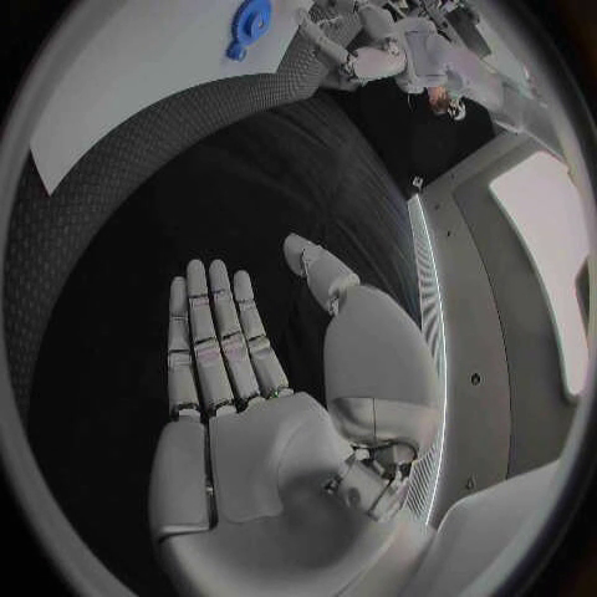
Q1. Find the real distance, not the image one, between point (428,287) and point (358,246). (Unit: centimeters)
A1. 120 centimeters

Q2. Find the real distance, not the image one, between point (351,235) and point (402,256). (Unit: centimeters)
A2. 96 centimeters

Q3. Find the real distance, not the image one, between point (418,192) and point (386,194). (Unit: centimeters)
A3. 129 centimeters

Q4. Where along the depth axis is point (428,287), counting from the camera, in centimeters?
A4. 155 centimeters

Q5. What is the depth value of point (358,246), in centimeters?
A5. 110 centimeters

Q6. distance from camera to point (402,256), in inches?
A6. 63 inches

